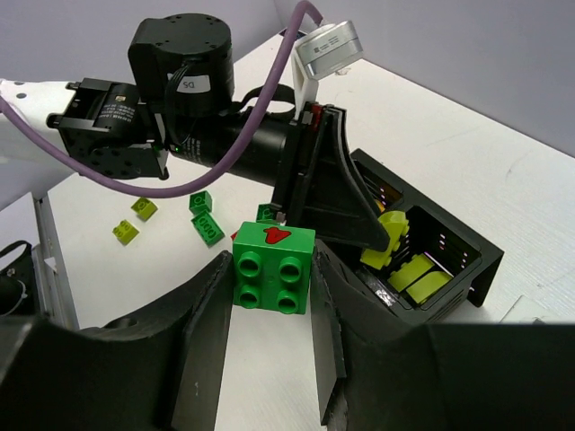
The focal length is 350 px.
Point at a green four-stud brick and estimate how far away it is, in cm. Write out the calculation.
Pixel: (274, 269)
Opposite edges: (265, 309), (276, 224)
Apparent span = √((276 − 265)² + (309 − 224)²) = 86 px
True span ≈ 3.6 cm
Depth = focal length × true span / apparent span = 350 × 3.6 / 86 = 14.7 cm
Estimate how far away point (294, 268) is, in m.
0.138
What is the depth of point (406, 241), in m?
0.381
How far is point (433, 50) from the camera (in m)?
0.551
